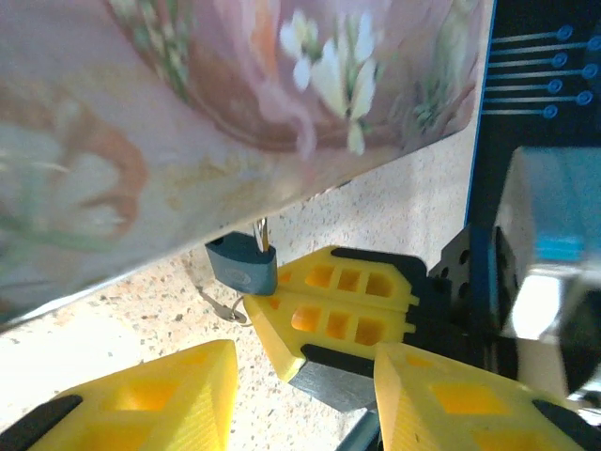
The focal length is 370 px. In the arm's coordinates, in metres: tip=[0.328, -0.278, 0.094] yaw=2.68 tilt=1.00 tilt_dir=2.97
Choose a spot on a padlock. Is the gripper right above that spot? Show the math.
Padlock: at (242, 258)
Where the gripper would land: (129, 287)
Offset right in the image ≈ 0.017 m
Offset up in the image ≈ 0.015 m
Image right, in the arm's axes = (cos(yaw), sin(yaw)) = (cos(2.68), sin(2.68)) = (-0.895, 0.445)
Image up, in the arm's axes = (-sin(yaw), cos(yaw)) = (-0.445, -0.895)
Move = offset right × image right + offset up × image up = 0.017 × (-0.895, 0.445) + 0.015 × (-0.445, -0.895) = (-0.022, -0.006) m
Target = tip + move = (0.328, -0.278) + (-0.022, -0.006) = (0.306, -0.284) m
Distance to move = √((-0.022)² + (-0.006)²) = 0.023 m
Lined up (within 0.02 m)? 0.023 ≥ 0.02, so no
